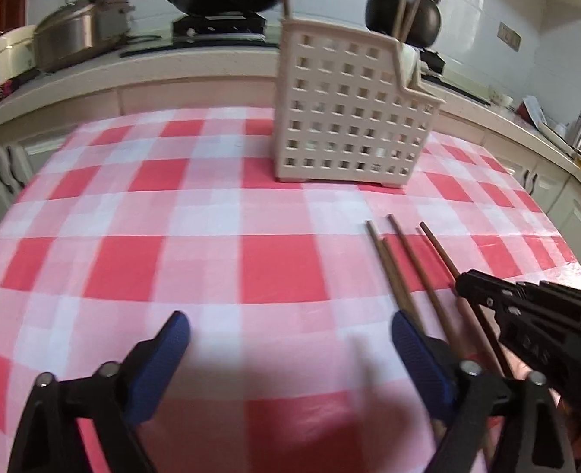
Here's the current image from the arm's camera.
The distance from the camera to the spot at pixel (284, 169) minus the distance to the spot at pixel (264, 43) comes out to -15 cm.
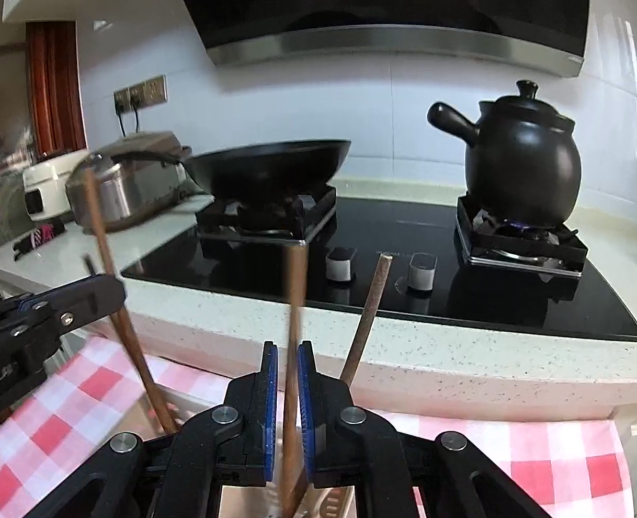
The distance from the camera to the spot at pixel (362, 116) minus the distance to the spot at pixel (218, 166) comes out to 29 cm.
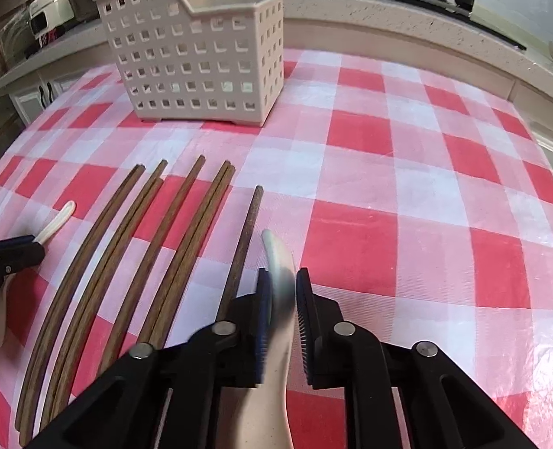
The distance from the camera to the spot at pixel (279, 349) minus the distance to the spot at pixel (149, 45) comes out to -5 cm.
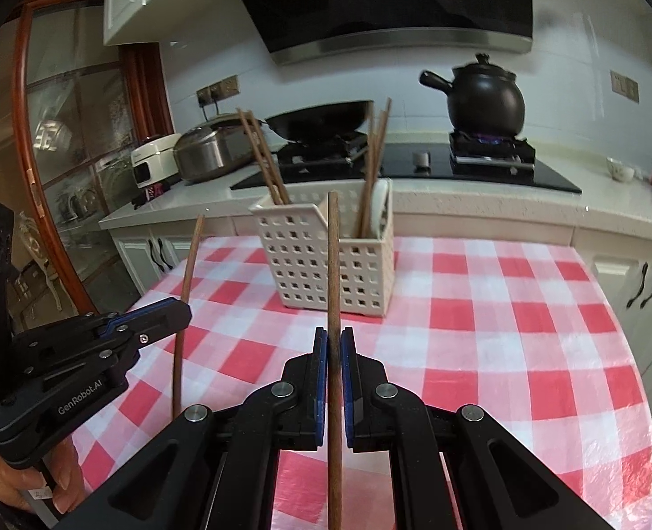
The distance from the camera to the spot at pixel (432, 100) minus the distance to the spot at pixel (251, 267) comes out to 30 cm.
